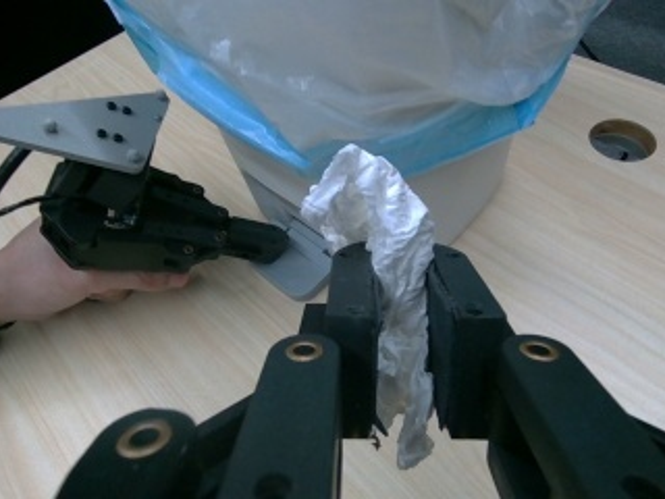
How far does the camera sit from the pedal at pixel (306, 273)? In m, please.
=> The pedal at pixel (306, 273) sits about 0.314m away.
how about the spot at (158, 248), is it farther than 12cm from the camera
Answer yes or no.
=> Yes.
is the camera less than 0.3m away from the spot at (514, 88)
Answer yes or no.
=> Yes.
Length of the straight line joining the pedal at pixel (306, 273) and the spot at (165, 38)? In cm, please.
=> Close to 16.7cm.
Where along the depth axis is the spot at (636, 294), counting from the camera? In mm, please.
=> It's roughly 279mm from the lens.
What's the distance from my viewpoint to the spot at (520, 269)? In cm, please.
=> Roughly 30.3cm from the viewpoint.
